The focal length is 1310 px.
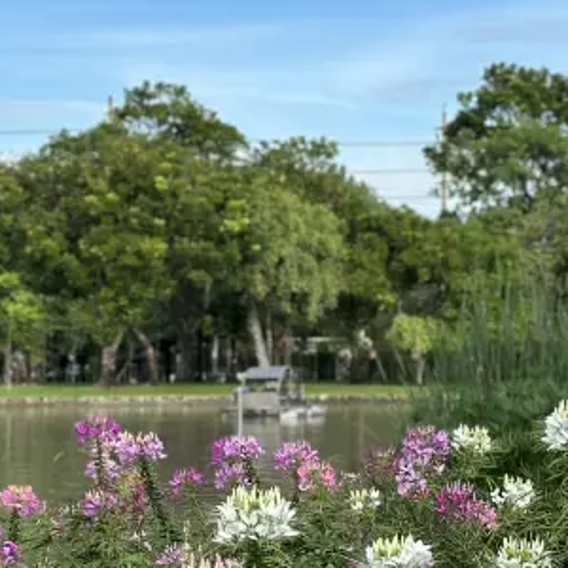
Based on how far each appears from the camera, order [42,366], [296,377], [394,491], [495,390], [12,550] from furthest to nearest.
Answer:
[42,366]
[296,377]
[495,390]
[394,491]
[12,550]

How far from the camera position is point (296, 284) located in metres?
42.5

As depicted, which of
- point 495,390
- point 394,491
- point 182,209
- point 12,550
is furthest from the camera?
point 182,209

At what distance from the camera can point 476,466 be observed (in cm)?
424

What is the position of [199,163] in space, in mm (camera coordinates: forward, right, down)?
(44500, -2832, -4066)

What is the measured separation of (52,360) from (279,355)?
12.4 meters

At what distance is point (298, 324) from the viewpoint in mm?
47587

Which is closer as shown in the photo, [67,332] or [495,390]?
[495,390]

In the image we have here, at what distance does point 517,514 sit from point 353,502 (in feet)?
1.61

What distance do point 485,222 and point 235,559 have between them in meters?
45.0

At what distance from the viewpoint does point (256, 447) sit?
3.97m

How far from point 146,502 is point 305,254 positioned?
39.3 meters

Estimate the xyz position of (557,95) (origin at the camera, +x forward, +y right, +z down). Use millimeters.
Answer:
(50123, 10619, -7324)

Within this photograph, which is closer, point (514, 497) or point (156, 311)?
point (514, 497)

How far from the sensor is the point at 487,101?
5039 cm

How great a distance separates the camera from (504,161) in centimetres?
4745

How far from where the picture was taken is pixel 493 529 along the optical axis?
3493 millimetres

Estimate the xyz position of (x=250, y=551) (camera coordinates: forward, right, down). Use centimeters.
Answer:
(230, -6, 47)

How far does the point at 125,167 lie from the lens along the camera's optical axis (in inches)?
1712

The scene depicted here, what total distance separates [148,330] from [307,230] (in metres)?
9.71

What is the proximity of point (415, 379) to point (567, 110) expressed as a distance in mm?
43649

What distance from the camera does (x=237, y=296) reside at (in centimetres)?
4691

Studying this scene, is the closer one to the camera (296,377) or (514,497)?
(514,497)
